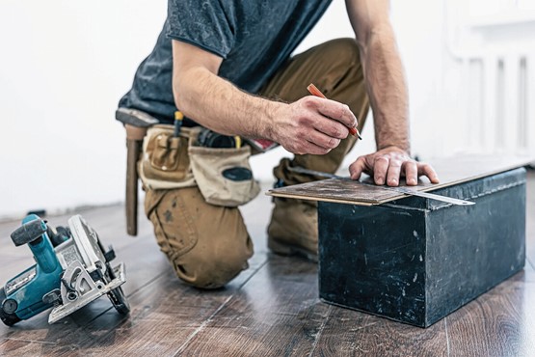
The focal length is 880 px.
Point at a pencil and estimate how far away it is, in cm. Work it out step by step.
Location: (320, 95)
Opposite edges: (308, 85), (361, 139)
Size in pixels = √((361 − 308)² + (139 − 85)²) = 76 px
Actual size ≈ 10.5 cm
Distance from the camera = focal length × actual size ÷ size in pixels = 880 × 10.5 ÷ 76 = 121.6 cm
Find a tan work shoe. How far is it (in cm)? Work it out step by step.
Location: (294, 229)
Opposite edges: (288, 199), (301, 256)
Size in pixels = √((301 − 288)² + (256 − 199)²) = 58 px
Actual size ≈ 11.5 cm
Distance from the camera = focal length × actual size ÷ size in pixels = 880 × 11.5 ÷ 58 = 174.5 cm
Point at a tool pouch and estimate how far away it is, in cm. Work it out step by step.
Location: (197, 167)
Opposite edges: (143, 149), (259, 187)
Size in pixels = √((259 − 143)² + (187 − 149)²) = 122 px
Actual size ≈ 22.5 cm
Distance from the camera = focal length × actual size ÷ size in pixels = 880 × 22.5 ÷ 122 = 162.3 cm
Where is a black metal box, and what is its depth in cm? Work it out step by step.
Location: (422, 249)
Opposite edges: (320, 276), (524, 222)
Size in pixels = √((524 − 320)² + (276 − 222)²) = 211 px
Actual size ≈ 32.4 cm
Distance from the camera = focal length × actual size ÷ size in pixels = 880 × 32.4 ÷ 211 = 135.1 cm
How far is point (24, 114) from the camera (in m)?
2.19
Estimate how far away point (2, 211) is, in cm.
219.3
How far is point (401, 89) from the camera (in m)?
1.57
